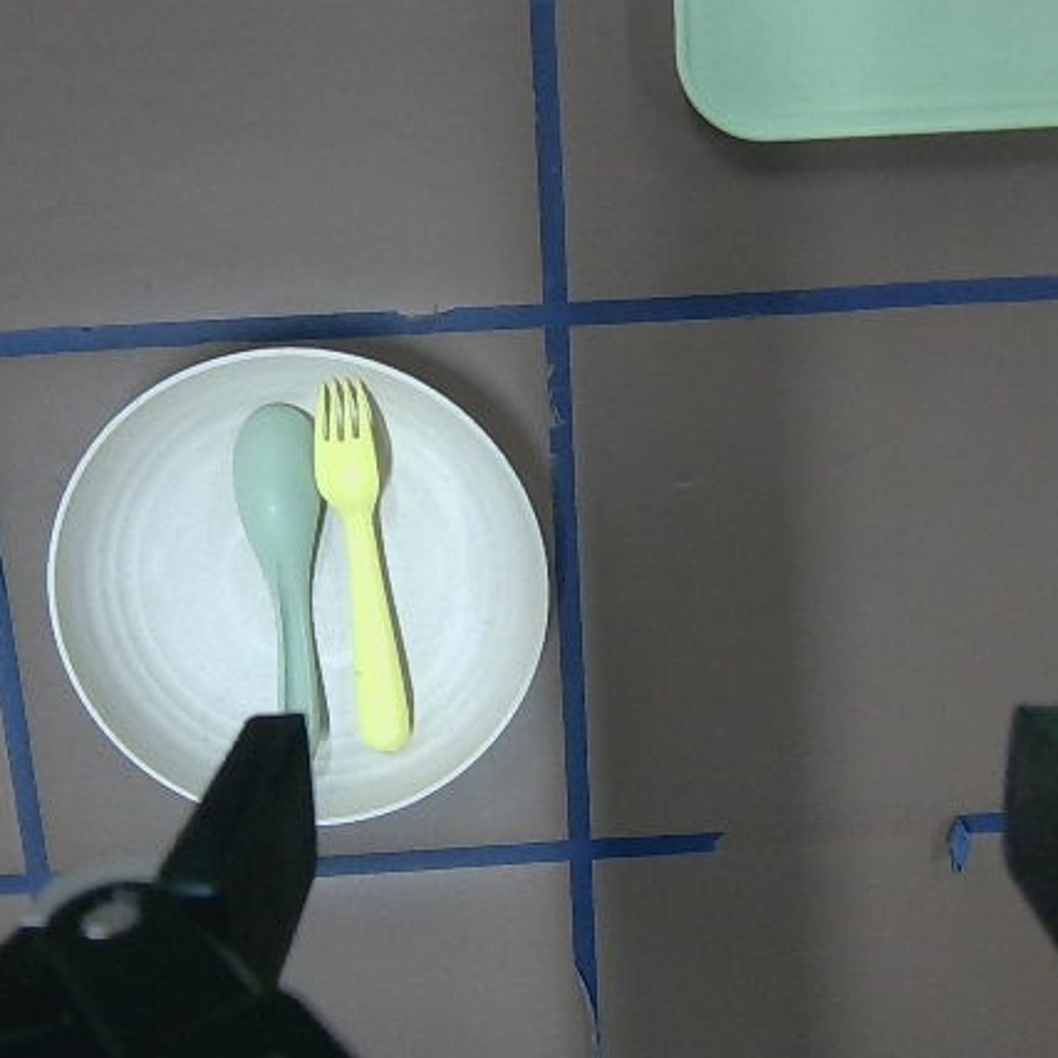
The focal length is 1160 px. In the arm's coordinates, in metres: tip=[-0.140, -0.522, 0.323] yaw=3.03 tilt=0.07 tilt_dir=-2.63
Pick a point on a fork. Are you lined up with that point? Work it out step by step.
Fork: pixel (345, 432)
Where the gripper would land: (577, 423)
Error right in the image ≈ -0.092 m
Error up in the image ≈ 0.001 m
Image right, in the arm's axes = (cos(yaw), sin(yaw)) = (cos(3.03), sin(3.03)) = (-0.994, 0.111)
Image up, in the arm's axes = (-sin(yaw), cos(yaw)) = (-0.111, -0.994)
Move = error right · image right + error up · image up = -0.092 · (-0.994, 0.111) + 0.001 · (-0.111, -0.994) = (0.091, -0.011) m
Target = tip + move = (-0.140, -0.522) + (0.091, -0.011) = (-0.049, -0.533) m
Distance to move = √(0.091² + (-0.011)²) = 0.092 m
Lined up (within 0.02 m)? 0.092 ≥ 0.02, so no
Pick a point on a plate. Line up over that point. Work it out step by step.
Plate: pixel (164, 623)
Where the gripper would land: (577, 423)
Error right in the image ≈ -0.173 m
Error up in the image ≈ -0.081 m
Image right, in the arm's axes = (cos(yaw), sin(yaw)) = (cos(3.03), sin(3.03)) = (-0.994, 0.111)
Image up, in the arm's axes = (-sin(yaw), cos(yaw)) = (-0.111, -0.994)
Move = error right · image right + error up · image up = -0.173 · (-0.994, 0.111) + (-0.081) · (-0.111, -0.994) = (0.181, 0.061) m
Target = tip + move = (-0.140, -0.522) + (0.181, 0.061) = (0.041, -0.461) m
Distance to move = √(0.181² + 0.061²) = 0.191 m
Lined up already (within 0.02 m)? 0.191 ≥ 0.02, so no
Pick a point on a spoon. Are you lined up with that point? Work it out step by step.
Spoon: pixel (273, 449)
Where the gripper would land: (577, 423)
Error right in the image ≈ -0.121 m
Error up in the image ≈ -0.007 m
Image right, in the arm's axes = (cos(yaw), sin(yaw)) = (cos(3.03), sin(3.03)) = (-0.994, 0.111)
Image up, in the arm's axes = (-sin(yaw), cos(yaw)) = (-0.111, -0.994)
Move = error right · image right + error up · image up = -0.121 · (-0.994, 0.111) + (-0.007) · (-0.111, -0.994) = (0.121, -0.006) m
Target = tip + move = (-0.140, -0.522) + (0.121, -0.006) = (-0.019, -0.528) m
Distance to move = √(0.121² + (-0.006)²) = 0.121 m
Lined up (within 0.02 m)? 0.121 ≥ 0.02, so no
